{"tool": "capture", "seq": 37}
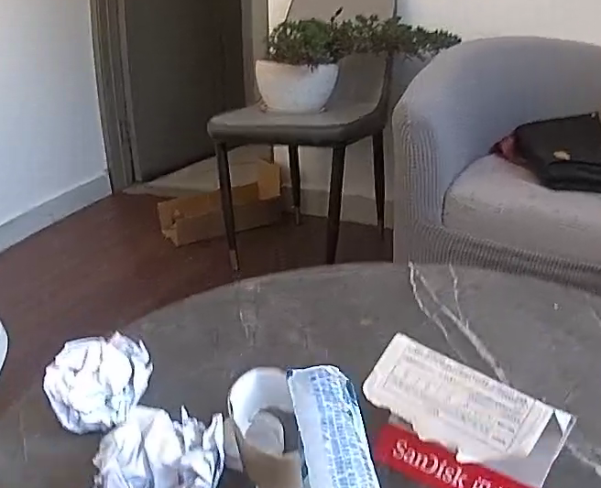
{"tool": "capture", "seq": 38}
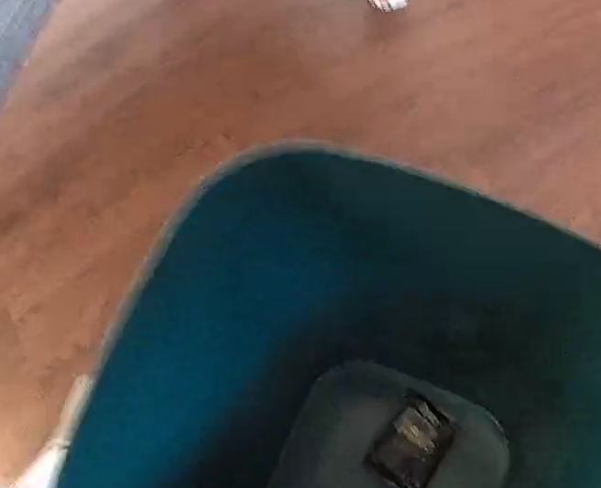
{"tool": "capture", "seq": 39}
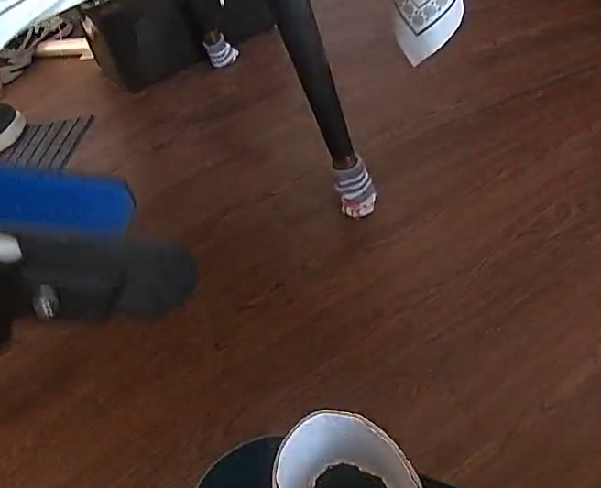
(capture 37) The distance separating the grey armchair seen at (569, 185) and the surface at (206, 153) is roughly 2.1 m.
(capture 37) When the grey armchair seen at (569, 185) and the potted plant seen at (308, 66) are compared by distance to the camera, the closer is the grey armchair.
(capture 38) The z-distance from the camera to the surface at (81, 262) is 0.6 m.
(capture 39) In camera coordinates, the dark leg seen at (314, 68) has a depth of 0.6 m.
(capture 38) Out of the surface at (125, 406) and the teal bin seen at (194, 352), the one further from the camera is the teal bin seen at (194, 352).
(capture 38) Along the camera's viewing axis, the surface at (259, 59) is 0.7 m out.
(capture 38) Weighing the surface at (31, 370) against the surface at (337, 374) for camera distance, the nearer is the surface at (337, 374).
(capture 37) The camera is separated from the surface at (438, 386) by 0.2 m.
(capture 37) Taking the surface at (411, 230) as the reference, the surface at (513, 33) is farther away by 0.3 m.
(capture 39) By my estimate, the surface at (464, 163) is 0.8 m from the camera.
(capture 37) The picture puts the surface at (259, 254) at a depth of 1.7 m.
